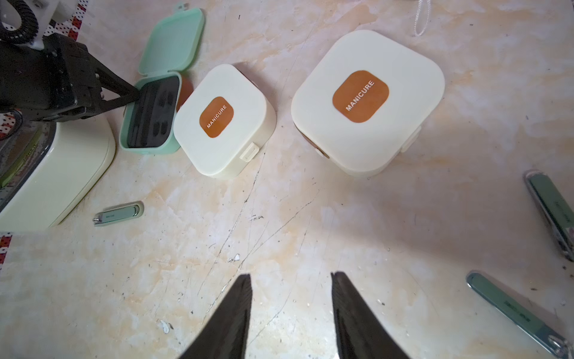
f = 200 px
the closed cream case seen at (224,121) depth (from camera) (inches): 9
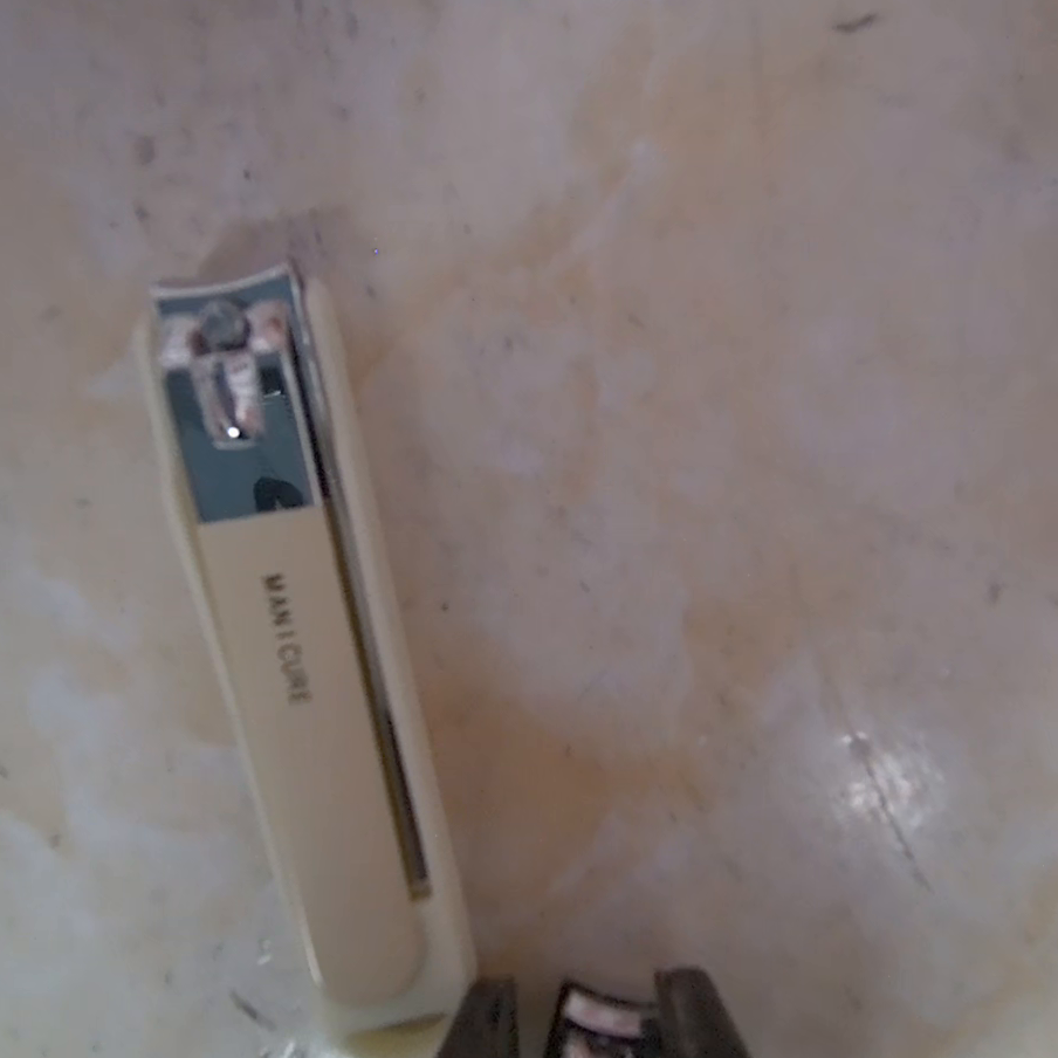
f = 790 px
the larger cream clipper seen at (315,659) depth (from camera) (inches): 4
